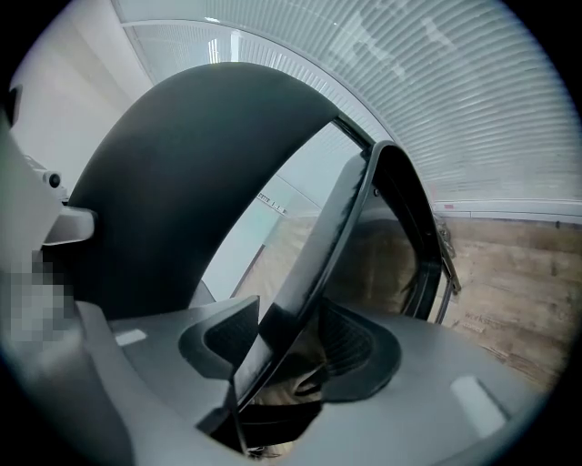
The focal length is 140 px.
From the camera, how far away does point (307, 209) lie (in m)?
2.102

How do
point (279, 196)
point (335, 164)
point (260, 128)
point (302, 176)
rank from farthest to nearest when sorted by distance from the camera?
point (279, 196) > point (302, 176) > point (335, 164) > point (260, 128)

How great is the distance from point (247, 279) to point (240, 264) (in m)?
0.495

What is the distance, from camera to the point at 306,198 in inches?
67.72

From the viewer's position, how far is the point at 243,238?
373.6 cm

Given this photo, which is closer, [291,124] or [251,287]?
[291,124]

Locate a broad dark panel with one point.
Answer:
(174,183)

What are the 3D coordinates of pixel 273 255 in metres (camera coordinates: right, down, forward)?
(-0.377, 0.539, 3.011)

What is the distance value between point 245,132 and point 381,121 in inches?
24.22

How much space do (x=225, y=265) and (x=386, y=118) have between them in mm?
4166

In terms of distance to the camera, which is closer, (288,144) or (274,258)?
(288,144)

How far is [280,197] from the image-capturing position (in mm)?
2306

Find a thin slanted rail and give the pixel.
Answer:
[321, 260]

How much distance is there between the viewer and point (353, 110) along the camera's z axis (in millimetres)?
439

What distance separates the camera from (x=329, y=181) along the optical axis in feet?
3.522

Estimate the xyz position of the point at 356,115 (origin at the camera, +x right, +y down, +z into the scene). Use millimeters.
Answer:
(284, -500, 452)

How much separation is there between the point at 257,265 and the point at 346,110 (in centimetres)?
365.5

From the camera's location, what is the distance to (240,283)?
3823 millimetres

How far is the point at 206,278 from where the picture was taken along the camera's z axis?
3.456 meters
